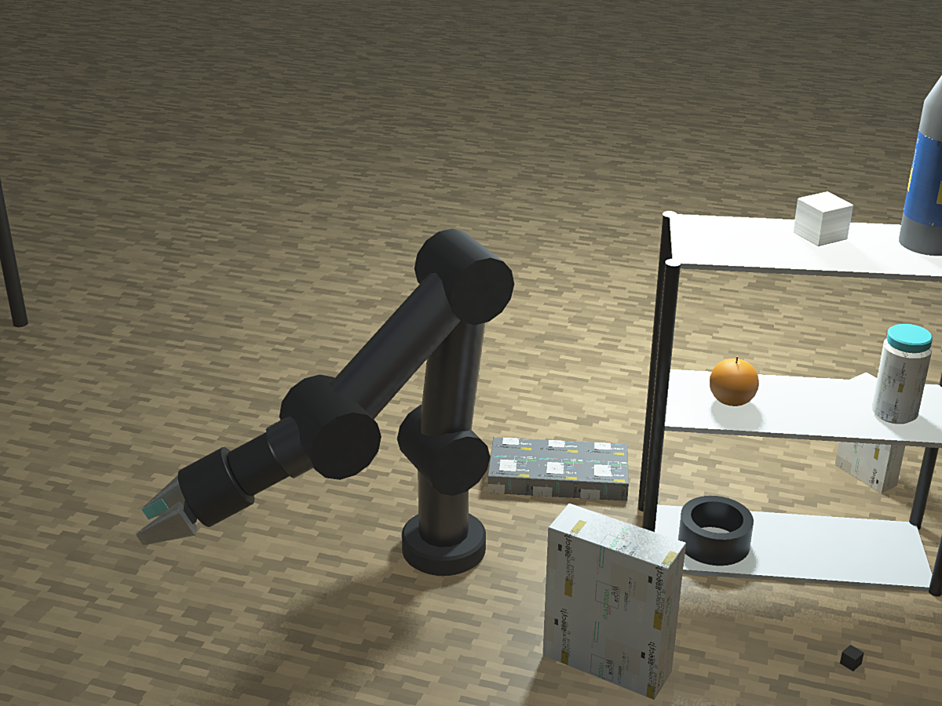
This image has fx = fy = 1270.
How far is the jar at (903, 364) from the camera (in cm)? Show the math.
Real span ≈ 13.5 cm
Edge pixels: (892, 423), (912, 325)
Span in the image = √((912 - 892)² + (423 - 325)²) = 100 px
Distance from the camera = focal length · real span / span in the image = 1270 · 13.5 / 100 = 171.4 cm
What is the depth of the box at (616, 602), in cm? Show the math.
Real span ≈ 16.9 cm
Edge pixels: (545, 594), (678, 609)
Span in the image = √((678 - 545)² + (609 - 594)²) = 134 px
Distance from the camera = focal length · real span / span in the image = 1270 · 16.9 / 134 = 160.2 cm
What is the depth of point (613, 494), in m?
1.970
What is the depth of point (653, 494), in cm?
174.9
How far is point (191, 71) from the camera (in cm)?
386.8
